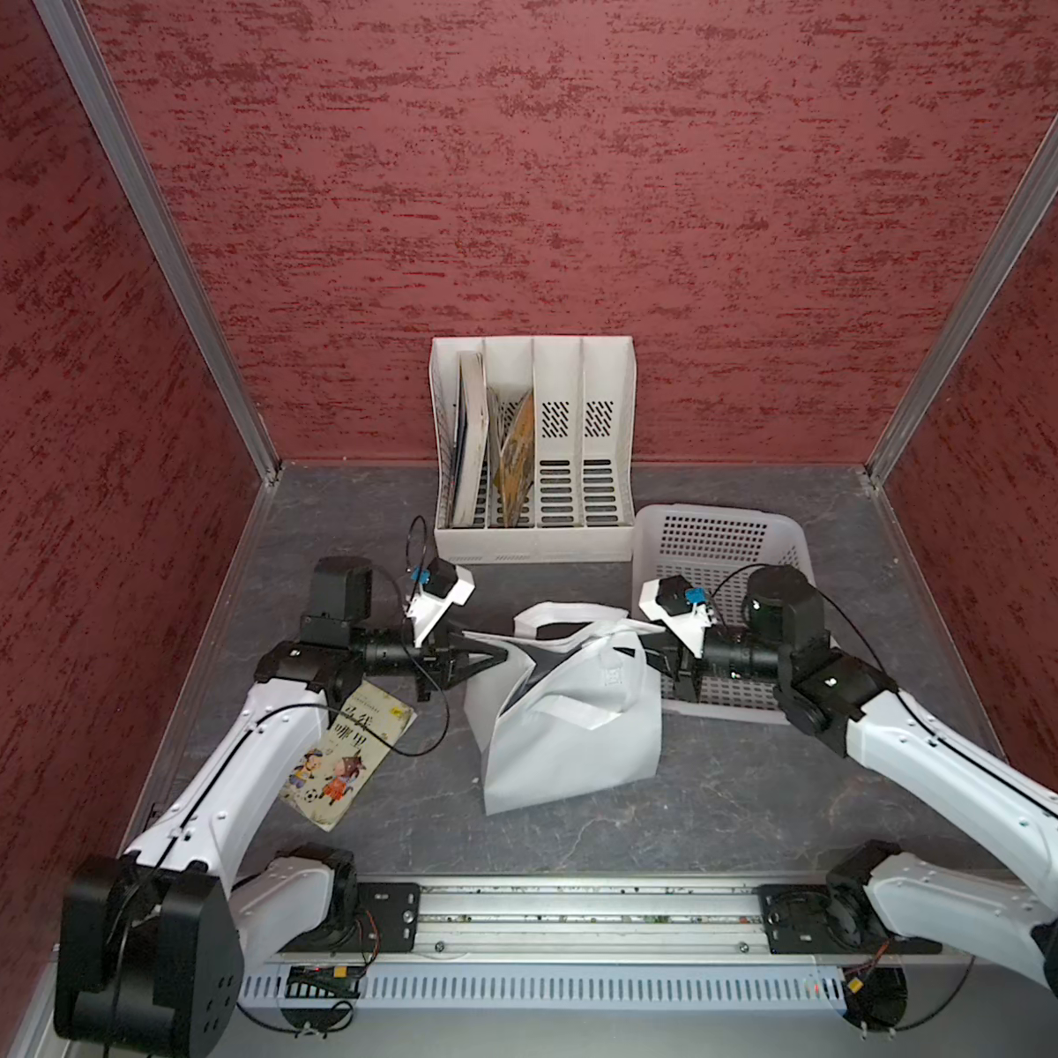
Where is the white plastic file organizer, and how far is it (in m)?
(532, 436), 1.038 m
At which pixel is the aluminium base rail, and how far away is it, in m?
(520, 924), 0.766 m
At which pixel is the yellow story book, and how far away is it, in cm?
(512, 423), 97.0 cm
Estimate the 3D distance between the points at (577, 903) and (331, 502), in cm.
77.7
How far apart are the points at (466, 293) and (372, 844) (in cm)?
79.1
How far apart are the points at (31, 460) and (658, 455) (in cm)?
96.9
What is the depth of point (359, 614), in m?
0.663
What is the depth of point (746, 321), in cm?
103.1
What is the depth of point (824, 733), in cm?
59.1
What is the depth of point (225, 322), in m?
1.030
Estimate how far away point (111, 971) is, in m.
0.411
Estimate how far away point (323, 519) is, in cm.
114.8
